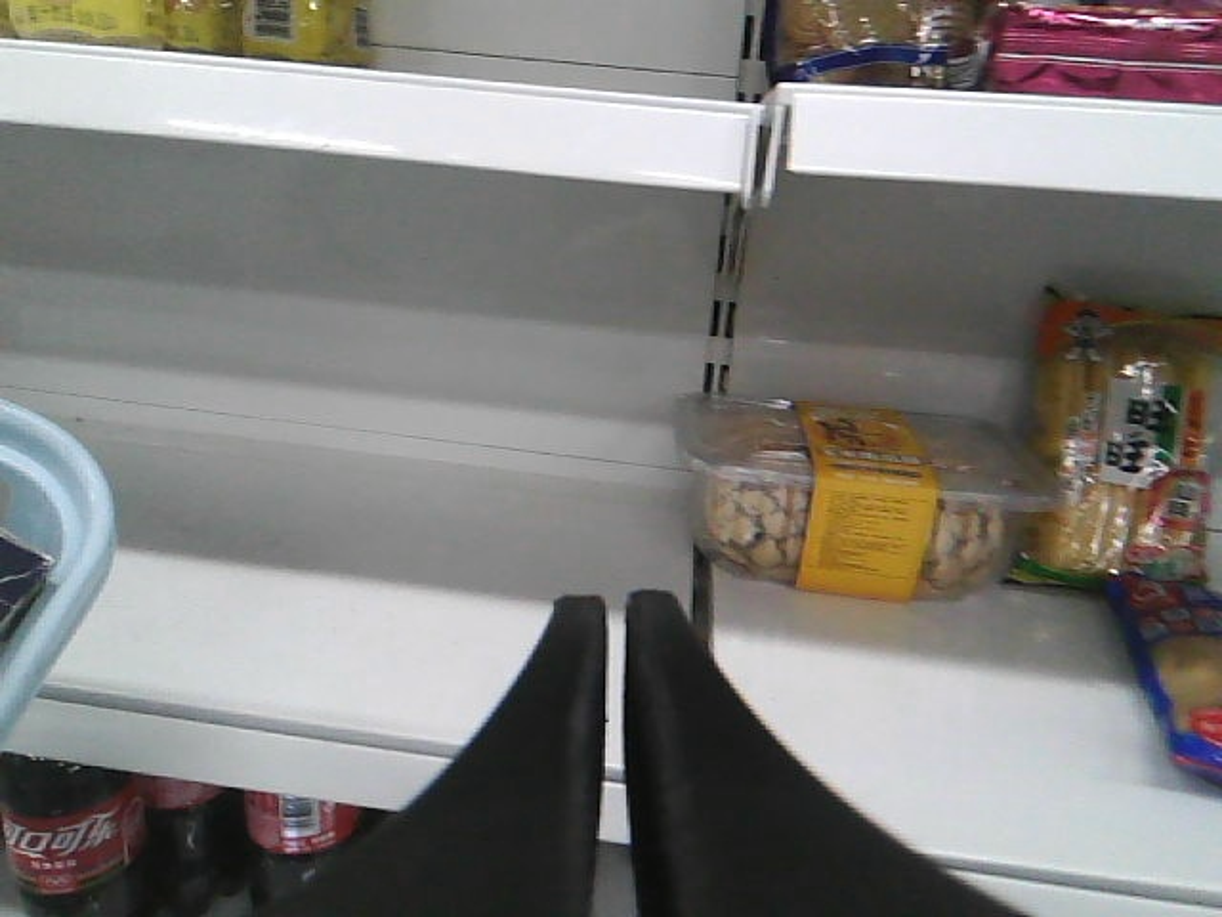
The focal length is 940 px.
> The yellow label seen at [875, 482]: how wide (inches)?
Around 2.9 inches.
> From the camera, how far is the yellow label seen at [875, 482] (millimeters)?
Around 569 millimeters.
